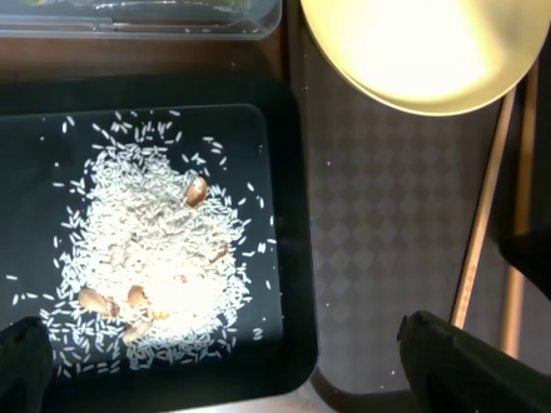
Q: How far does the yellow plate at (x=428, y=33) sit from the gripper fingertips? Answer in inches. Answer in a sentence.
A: It's 11.2 inches.
